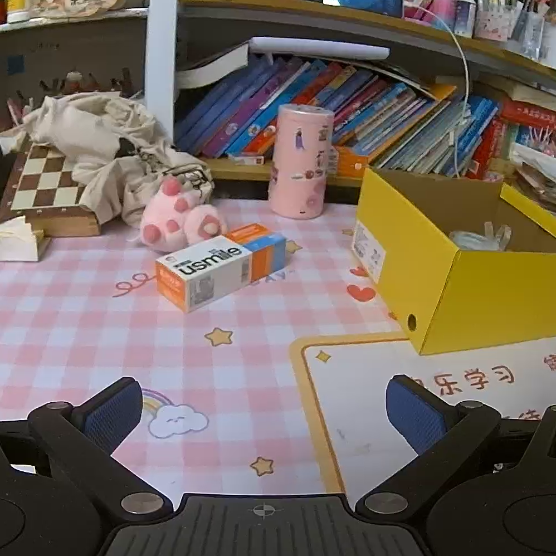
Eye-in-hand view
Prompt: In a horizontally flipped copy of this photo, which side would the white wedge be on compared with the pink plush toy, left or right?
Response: right

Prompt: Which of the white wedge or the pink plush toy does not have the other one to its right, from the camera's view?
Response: the pink plush toy

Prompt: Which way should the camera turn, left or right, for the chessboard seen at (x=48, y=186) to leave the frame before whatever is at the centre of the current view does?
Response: right

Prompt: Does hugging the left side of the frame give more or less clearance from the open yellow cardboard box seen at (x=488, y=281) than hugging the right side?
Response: more

